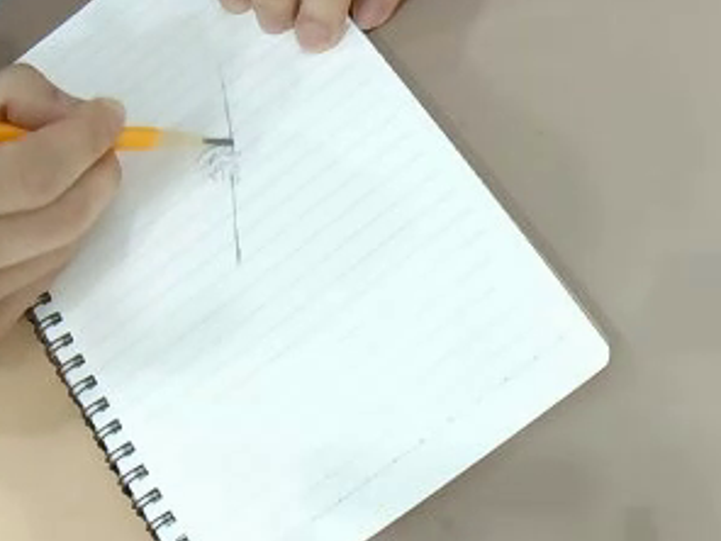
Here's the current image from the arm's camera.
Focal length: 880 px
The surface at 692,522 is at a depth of 22 cm.
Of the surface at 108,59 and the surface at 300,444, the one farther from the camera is the surface at 108,59.
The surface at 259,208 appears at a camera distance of 27 cm.
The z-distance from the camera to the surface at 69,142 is 24 cm.
